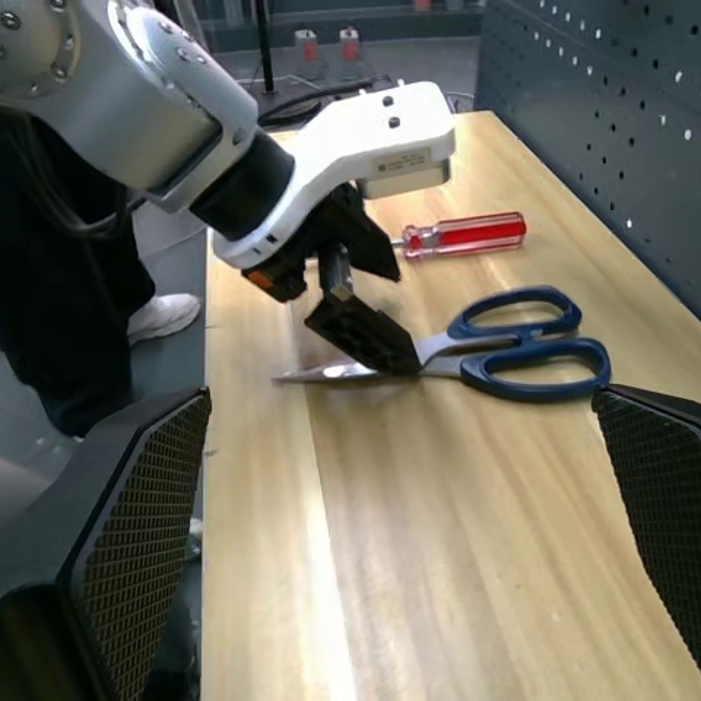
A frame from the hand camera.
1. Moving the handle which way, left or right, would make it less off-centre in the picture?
left
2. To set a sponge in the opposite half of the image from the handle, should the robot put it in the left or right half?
left
